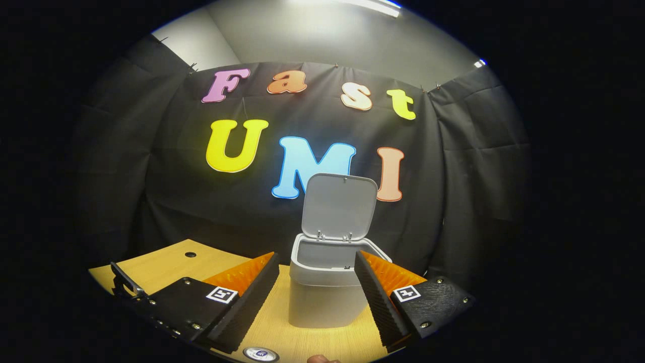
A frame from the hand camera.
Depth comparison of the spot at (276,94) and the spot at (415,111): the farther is the spot at (415,111).
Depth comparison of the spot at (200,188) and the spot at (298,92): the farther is the spot at (298,92).
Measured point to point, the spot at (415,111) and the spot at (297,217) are 101cm apart.
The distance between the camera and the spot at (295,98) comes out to 70cm.
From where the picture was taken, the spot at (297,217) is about 66cm away.
